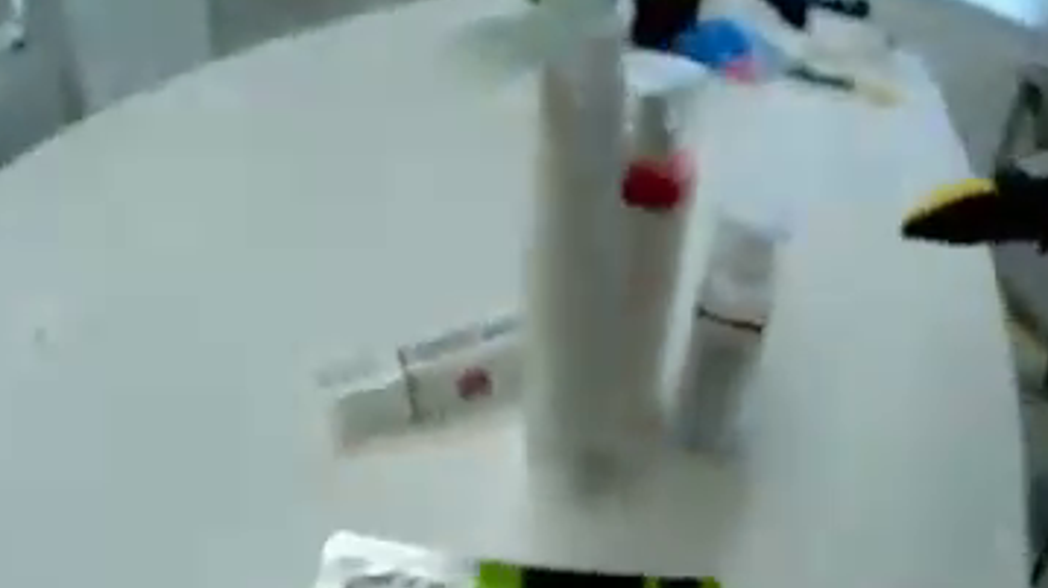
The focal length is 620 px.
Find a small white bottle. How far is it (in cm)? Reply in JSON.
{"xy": [733, 314], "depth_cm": 23.0}
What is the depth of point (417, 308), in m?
0.359
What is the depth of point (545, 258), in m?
0.179
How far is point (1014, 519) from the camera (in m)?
0.262
